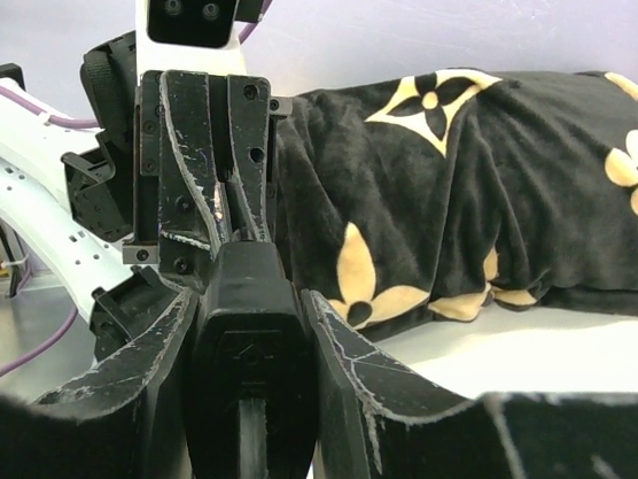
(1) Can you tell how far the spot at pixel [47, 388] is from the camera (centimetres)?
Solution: about 54.6 cm
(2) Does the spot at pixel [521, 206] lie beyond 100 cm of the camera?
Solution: no
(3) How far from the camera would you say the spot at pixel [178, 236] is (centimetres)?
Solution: about 22.1 cm
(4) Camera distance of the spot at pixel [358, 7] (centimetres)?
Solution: about 68.3 cm
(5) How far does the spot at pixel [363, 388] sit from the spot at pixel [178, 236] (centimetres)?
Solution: about 16.2 cm
